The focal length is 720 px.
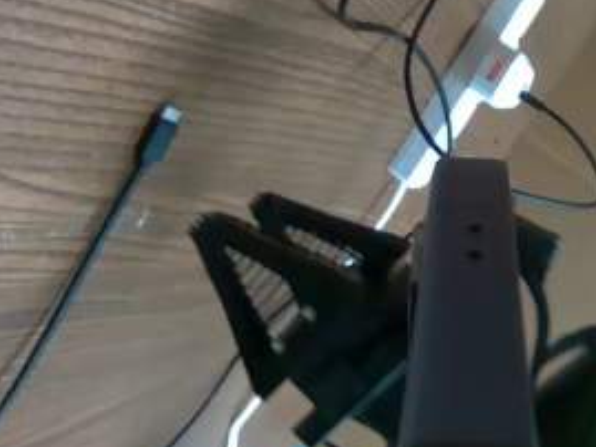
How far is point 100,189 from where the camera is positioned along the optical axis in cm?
35.0

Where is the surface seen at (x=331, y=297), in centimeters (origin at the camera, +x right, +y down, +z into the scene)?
(1.4, 3.0, 29.2)

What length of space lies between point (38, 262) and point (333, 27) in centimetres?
20.2

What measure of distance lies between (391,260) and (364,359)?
2.77 inches

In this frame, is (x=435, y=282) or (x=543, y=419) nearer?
(x=435, y=282)

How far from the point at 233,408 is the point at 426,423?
2.159 feet

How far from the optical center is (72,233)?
354 millimetres

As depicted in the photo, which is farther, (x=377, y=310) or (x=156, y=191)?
(x=156, y=191)

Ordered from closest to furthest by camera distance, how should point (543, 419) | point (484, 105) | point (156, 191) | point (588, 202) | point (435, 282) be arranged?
point (435, 282) → point (543, 419) → point (156, 191) → point (484, 105) → point (588, 202)

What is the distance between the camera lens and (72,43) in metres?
0.283

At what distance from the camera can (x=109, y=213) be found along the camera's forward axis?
0.365 meters

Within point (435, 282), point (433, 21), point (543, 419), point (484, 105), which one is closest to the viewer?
point (435, 282)

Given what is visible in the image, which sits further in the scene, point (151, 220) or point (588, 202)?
point (588, 202)

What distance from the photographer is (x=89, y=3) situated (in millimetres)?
278

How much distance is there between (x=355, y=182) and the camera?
1.975ft

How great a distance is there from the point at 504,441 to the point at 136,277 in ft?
1.205

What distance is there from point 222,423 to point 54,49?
0.504 m

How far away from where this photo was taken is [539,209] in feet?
3.320

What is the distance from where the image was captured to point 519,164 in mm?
1028

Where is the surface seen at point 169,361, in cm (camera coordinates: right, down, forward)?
(-8.7, 9.8, 52.8)

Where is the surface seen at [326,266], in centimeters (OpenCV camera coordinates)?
(1.3, 1.8, 29.7)

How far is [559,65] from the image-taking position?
93.5 centimetres

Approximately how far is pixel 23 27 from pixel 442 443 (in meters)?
0.236
